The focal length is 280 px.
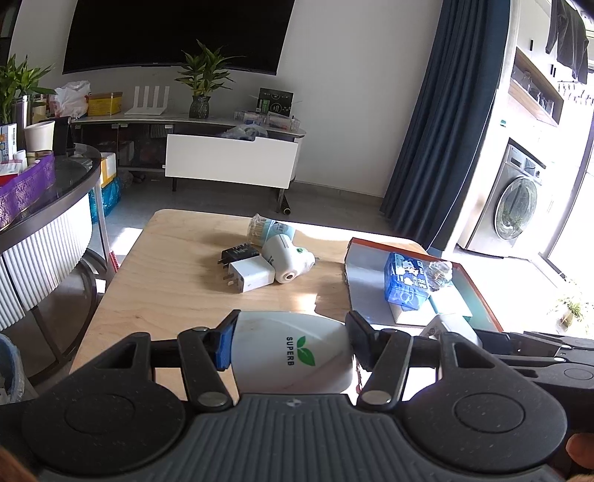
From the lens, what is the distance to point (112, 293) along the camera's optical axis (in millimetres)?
282

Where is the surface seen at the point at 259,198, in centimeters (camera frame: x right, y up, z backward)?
(-20.1, 31.1, -151.6)

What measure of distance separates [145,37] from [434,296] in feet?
5.516

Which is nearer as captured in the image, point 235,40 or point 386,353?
point 386,353

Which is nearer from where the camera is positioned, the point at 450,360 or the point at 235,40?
the point at 450,360

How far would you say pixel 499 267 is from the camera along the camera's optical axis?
155.5cm

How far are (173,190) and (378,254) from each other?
1293 mm

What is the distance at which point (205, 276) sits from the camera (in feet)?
1.151

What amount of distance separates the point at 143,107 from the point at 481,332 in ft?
5.477

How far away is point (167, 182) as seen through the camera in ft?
4.808

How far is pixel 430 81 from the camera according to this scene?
1.225 meters

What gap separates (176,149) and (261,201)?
0.561 meters

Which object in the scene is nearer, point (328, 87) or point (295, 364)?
point (295, 364)

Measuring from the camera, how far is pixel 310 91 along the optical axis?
1361 millimetres

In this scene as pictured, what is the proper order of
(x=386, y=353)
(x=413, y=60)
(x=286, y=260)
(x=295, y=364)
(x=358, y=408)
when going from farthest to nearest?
(x=413, y=60)
(x=286, y=260)
(x=295, y=364)
(x=386, y=353)
(x=358, y=408)

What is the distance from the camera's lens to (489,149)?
109.3 cm

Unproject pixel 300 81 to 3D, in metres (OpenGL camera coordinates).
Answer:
(0.025, 0.953, -1.320)

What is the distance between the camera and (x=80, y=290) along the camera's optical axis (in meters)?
0.667

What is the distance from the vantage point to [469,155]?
3.385ft

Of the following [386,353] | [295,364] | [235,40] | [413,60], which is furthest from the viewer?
[413,60]

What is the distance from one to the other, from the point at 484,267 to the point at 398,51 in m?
1.440

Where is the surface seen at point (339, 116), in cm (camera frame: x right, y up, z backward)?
(25.5, 80.1, -146.0)

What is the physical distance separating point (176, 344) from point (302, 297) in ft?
0.889
